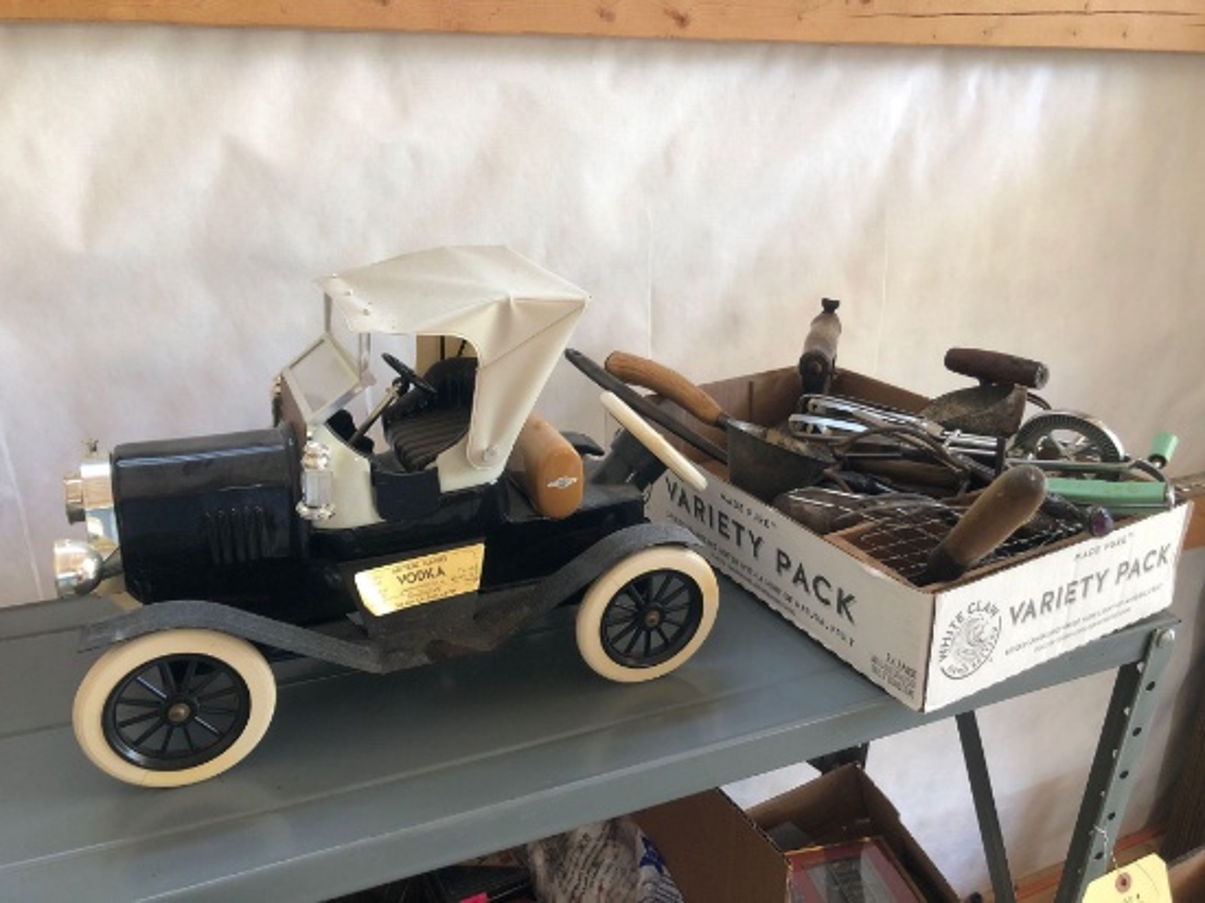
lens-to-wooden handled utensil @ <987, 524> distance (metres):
0.983
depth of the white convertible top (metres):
0.969
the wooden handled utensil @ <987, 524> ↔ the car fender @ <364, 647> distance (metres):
0.421
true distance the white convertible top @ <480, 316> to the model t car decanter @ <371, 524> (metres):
0.158
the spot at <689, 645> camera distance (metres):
1.064
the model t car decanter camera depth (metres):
0.990
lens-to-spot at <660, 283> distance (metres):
1.414
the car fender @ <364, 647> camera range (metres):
0.987
